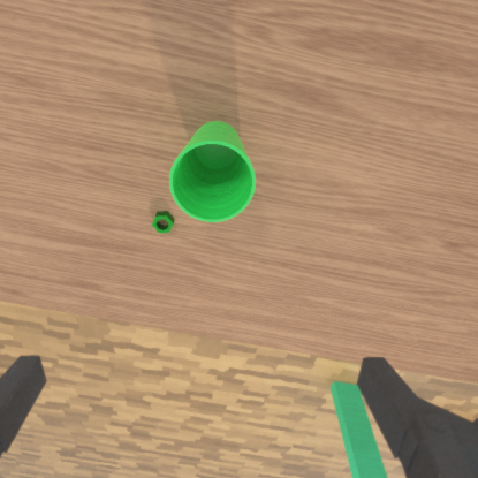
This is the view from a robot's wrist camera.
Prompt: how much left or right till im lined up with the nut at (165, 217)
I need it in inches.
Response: 2.1 in to the left

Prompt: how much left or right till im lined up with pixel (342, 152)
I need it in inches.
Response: 6.1 in to the right

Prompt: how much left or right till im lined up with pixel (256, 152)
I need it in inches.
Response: 2.3 in to the right

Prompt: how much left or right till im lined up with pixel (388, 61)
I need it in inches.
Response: 7.0 in to the right

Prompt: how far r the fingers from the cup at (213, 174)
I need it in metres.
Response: around 0.336 m

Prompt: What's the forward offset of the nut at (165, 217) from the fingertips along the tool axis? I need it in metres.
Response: around 0.354 m

